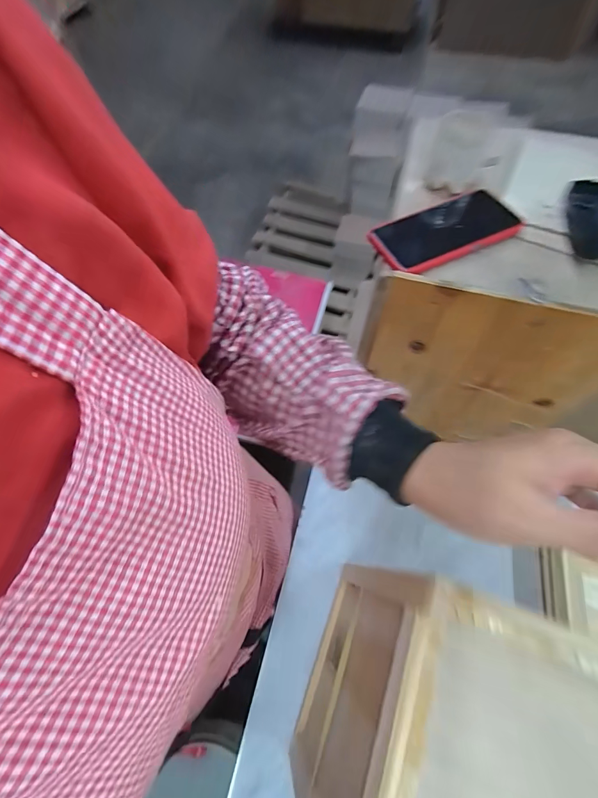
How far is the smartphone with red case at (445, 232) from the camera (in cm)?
40.9
